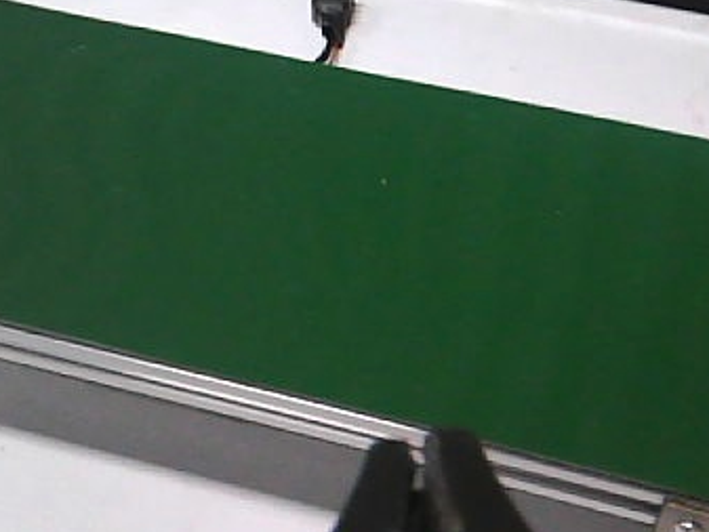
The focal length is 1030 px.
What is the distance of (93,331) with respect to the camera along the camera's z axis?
0.335 m

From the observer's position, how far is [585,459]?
0.986ft

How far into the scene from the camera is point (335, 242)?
1.165 ft

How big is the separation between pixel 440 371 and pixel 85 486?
14.2 centimetres

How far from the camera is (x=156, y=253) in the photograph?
13.93 inches

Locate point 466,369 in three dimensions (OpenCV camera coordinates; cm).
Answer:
(3.5, 3.2, 32.2)

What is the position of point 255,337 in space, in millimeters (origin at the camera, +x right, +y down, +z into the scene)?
(-31, 23, 332)

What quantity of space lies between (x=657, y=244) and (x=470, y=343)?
7.7 centimetres

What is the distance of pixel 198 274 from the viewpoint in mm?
348

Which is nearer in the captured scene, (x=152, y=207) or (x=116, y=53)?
(x=152, y=207)

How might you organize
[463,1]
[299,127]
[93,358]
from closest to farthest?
[93,358]
[299,127]
[463,1]

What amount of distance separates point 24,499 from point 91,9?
0.901ft

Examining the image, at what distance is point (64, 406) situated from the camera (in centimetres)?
36.7

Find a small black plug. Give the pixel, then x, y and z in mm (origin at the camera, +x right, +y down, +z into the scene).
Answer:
(331, 7), at (-12, -131, 524)

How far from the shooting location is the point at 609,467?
0.979 feet

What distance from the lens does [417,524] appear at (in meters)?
0.094

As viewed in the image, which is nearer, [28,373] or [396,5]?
[28,373]
